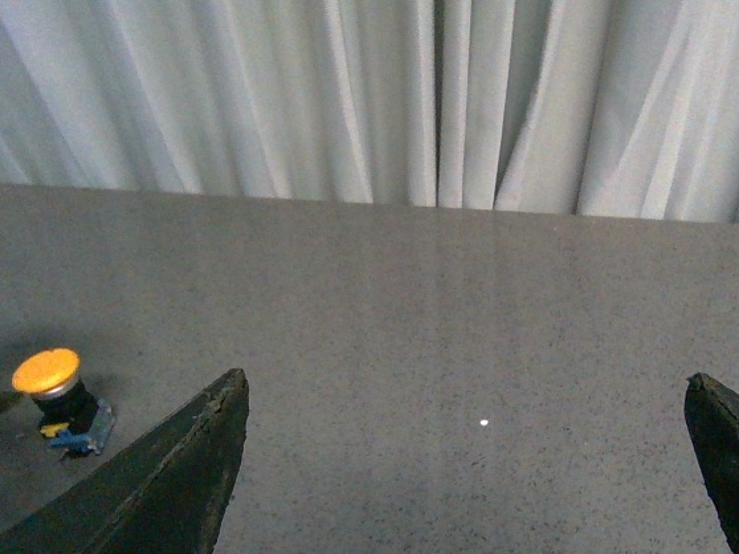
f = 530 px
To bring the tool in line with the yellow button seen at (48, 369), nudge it left.
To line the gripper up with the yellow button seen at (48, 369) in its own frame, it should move 25.7 cm to the left and 16.0 cm down.
